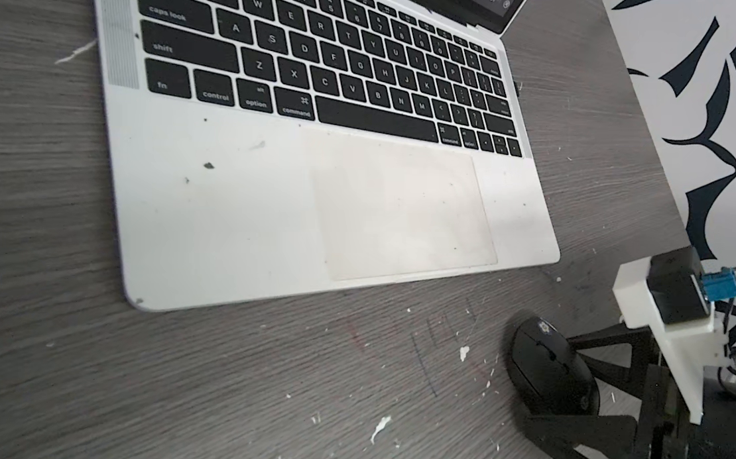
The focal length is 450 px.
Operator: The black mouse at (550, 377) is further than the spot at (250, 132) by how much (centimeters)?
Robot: 4.1 centimetres
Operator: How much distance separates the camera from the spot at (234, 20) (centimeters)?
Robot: 26.8 centimetres
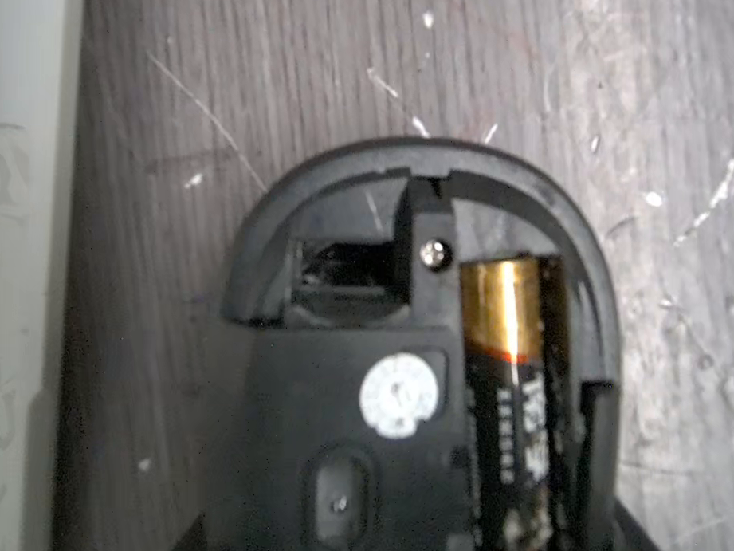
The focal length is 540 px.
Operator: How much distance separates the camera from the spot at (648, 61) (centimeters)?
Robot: 9.5 centimetres
